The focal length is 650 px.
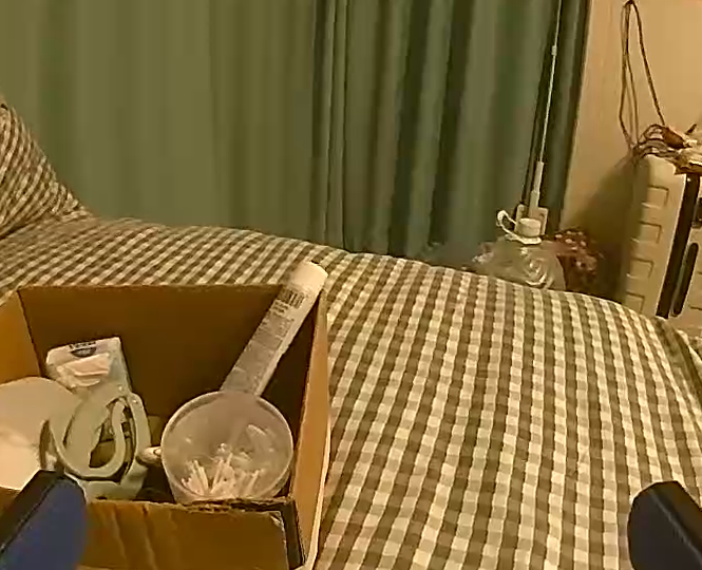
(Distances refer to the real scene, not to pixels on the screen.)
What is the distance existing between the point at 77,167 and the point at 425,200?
4.586ft

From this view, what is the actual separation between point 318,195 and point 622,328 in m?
1.902

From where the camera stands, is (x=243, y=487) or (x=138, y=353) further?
(x=138, y=353)

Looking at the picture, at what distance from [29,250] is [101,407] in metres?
0.411

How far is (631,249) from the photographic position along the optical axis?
1705 mm

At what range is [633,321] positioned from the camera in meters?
0.617

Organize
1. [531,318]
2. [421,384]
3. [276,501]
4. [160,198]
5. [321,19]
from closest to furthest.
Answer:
1. [276,501]
2. [421,384]
3. [531,318]
4. [160,198]
5. [321,19]

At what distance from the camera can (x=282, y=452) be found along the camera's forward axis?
0.284m

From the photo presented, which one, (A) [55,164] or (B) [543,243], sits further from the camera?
(B) [543,243]

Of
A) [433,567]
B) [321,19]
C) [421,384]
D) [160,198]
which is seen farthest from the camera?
[321,19]

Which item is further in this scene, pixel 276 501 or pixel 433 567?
pixel 433 567

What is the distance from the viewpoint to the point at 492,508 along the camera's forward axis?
1.237 ft

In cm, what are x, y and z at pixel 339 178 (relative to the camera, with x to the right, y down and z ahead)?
(-4.3, -39.2, 239.0)

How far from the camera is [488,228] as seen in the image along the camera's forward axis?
2318mm

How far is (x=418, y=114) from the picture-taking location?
2227mm

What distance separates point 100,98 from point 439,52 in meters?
1.282

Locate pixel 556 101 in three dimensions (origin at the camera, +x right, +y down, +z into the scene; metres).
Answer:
(0.699, -0.625, 2.085)

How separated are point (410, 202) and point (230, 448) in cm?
211.1

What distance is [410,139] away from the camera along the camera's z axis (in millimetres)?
2282

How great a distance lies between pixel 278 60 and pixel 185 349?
171.4cm

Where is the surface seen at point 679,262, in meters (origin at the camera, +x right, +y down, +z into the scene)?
(0.907, -0.064, 1.643)

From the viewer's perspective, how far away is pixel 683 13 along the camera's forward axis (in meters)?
1.776

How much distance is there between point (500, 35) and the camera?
2.085m
